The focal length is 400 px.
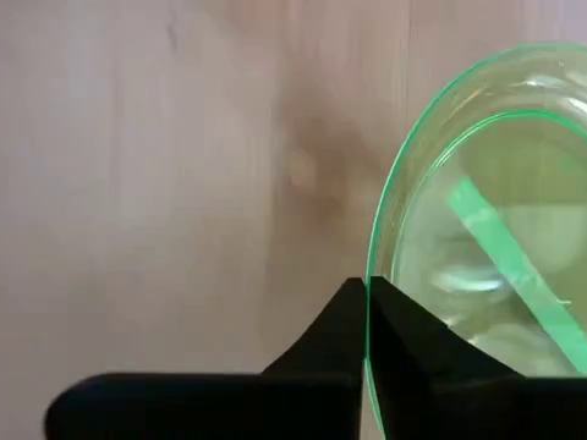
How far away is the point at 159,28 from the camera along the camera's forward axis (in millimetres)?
125

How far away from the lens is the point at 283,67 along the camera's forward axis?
13.2 cm

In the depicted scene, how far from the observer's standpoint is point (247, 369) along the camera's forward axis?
129 mm

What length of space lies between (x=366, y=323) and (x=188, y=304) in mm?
68

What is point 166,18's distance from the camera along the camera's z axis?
126mm

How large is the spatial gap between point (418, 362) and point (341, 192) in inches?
3.19

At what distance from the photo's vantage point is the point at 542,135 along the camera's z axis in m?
0.15

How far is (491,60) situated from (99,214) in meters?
0.15

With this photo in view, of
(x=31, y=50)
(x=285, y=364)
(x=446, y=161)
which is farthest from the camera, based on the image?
(x=446, y=161)

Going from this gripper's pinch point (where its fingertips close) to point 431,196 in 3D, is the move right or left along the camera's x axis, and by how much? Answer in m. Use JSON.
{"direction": "right", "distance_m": 0.031}

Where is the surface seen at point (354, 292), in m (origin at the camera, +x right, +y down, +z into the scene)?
(0.014, 0.017, 0.092)

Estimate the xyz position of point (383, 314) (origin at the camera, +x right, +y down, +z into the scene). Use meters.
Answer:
(0.019, 0.020, 0.081)

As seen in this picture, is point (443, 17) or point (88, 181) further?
point (443, 17)

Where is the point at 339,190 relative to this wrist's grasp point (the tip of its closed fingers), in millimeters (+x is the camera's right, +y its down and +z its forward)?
(-3, -30, 27)

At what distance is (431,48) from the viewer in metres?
0.14

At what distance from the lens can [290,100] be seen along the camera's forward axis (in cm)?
13.2

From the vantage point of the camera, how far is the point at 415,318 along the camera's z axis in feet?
0.25

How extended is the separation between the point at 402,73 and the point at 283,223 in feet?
0.23

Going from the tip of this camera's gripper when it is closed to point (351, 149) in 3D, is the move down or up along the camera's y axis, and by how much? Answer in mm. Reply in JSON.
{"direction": "up", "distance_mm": 44}

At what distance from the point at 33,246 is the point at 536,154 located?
0.573 ft

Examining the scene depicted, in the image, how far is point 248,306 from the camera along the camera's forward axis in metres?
0.13

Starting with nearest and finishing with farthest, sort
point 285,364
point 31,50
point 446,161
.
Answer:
point 285,364, point 31,50, point 446,161

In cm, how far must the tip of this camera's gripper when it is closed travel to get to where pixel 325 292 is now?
2.7

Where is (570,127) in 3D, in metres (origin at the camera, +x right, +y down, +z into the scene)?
(0.112, -0.038, 0.151)

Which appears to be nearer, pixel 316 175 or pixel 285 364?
pixel 285 364

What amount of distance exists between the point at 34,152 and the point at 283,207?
0.241ft
